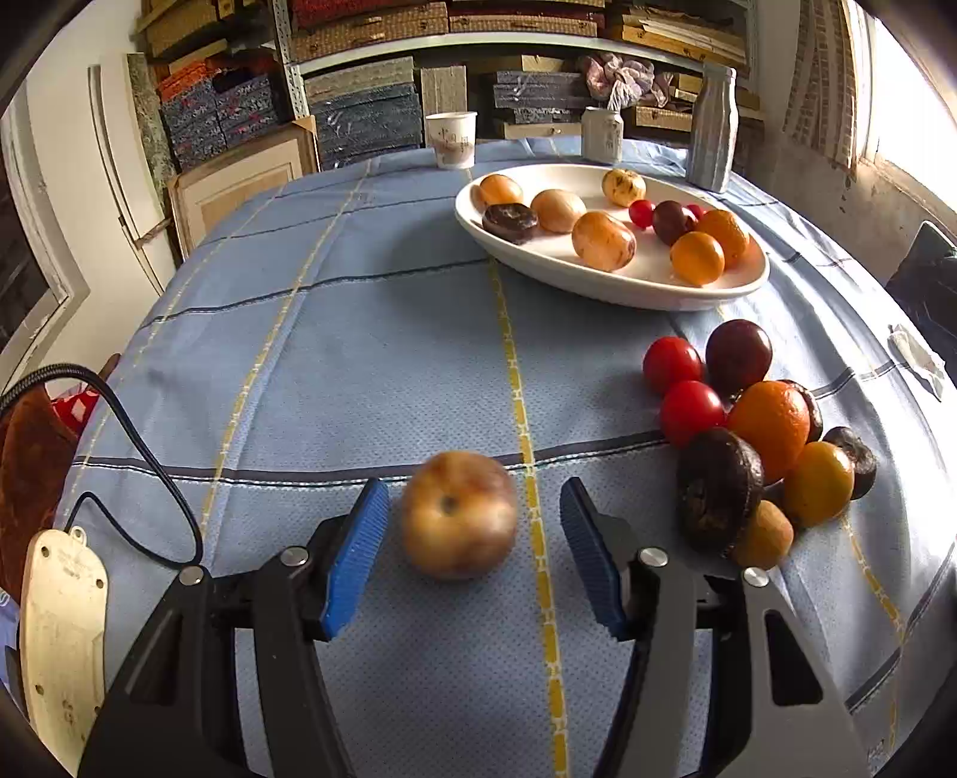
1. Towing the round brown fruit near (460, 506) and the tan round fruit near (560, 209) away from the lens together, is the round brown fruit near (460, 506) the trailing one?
yes
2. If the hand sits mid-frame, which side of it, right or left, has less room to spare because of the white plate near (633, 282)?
right
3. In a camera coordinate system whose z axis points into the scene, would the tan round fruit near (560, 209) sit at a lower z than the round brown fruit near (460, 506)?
no
